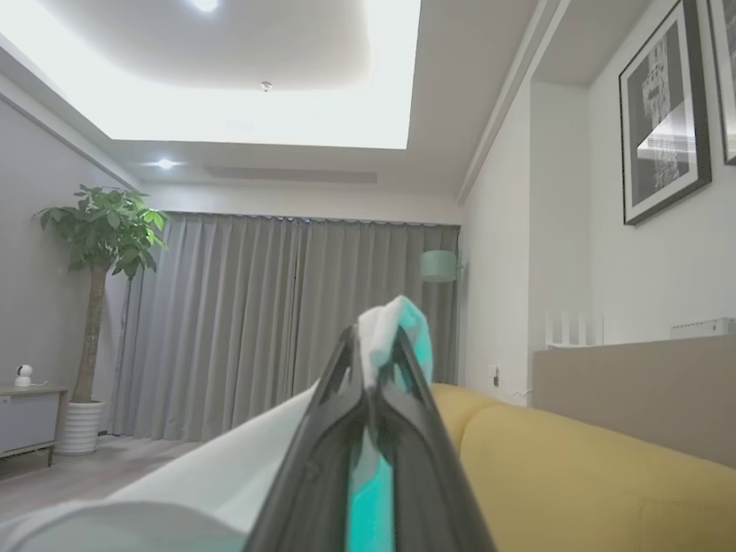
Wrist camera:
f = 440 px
[INFO] farther from viewpoint the spot at pixel (633, 517) vs the spot at pixel (370, 75): The spot at pixel (370, 75)
[INFO] the spot at pixel (375, 11) observed depth: 7.3ft
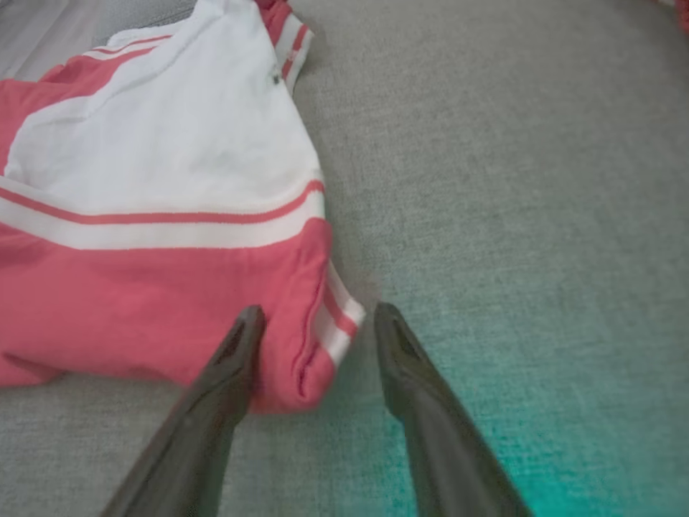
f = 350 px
[INFO] farther from viewpoint the spot at pixel (649, 374) vs the spot at pixel (310, 37): The spot at pixel (310, 37)
[INFO] the spot at pixel (385, 30) observed depth: 0.6ft
